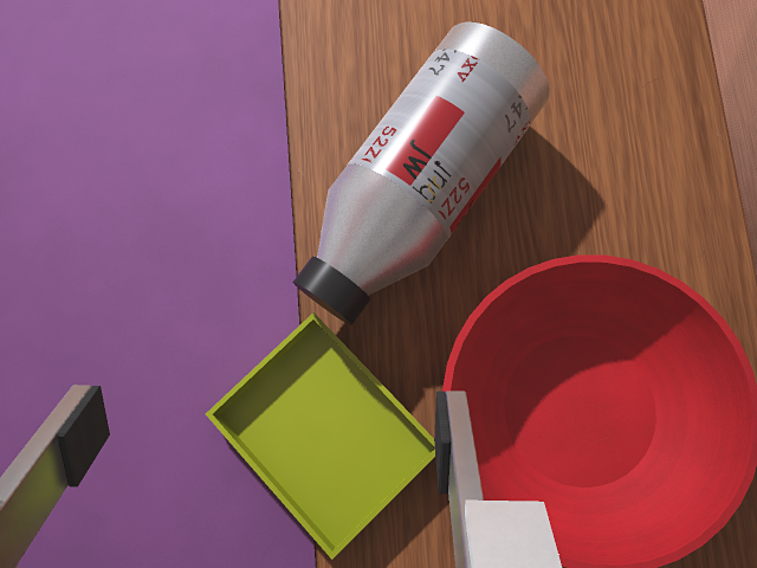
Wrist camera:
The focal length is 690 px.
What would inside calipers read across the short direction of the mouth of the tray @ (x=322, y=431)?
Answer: Roughly 57 millimeters.
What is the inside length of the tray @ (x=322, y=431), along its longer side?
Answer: Roughly 74 millimeters.
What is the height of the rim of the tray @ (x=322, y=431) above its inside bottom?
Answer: Roughly 10 millimeters.
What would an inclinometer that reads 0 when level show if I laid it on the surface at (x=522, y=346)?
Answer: Roughly 33°.
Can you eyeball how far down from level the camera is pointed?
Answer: Roughly 77°.
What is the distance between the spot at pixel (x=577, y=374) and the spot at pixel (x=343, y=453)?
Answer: Roughly 104 millimeters.
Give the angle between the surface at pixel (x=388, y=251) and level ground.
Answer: Roughly 44°.
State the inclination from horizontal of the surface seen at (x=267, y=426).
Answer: Roughly 0°.
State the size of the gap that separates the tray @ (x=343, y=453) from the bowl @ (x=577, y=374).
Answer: Roughly 10 millimeters.
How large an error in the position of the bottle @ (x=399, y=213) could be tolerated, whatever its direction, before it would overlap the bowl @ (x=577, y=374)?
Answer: Roughly 28 millimeters.
